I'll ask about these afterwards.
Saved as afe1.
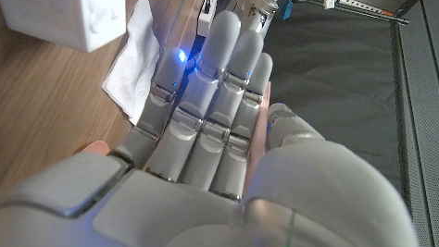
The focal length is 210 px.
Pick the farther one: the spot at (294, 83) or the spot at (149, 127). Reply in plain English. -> The spot at (294, 83) is further away.
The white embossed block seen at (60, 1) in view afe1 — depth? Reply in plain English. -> 11.5 centimetres, roughly.
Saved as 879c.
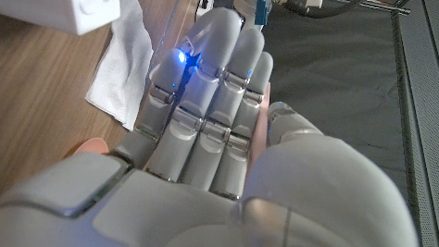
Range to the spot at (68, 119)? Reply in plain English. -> Around 20.1 centimetres.
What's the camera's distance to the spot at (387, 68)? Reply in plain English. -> That's 85.2 centimetres.
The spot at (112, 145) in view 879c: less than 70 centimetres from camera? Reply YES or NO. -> YES
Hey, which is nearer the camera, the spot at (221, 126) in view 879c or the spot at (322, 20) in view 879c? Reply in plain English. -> I'd say the spot at (221, 126) in view 879c.
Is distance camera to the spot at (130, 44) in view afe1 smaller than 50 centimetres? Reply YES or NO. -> YES
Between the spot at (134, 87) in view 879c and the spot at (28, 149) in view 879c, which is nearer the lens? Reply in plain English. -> The spot at (28, 149) in view 879c is closer.
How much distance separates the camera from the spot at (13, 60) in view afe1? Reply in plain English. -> About 13.5 centimetres from the camera.
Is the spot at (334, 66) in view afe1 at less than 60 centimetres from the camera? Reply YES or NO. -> NO
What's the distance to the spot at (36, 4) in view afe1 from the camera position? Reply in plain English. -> Depth: 11.7 centimetres.
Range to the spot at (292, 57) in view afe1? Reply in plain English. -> That's 83.2 centimetres.
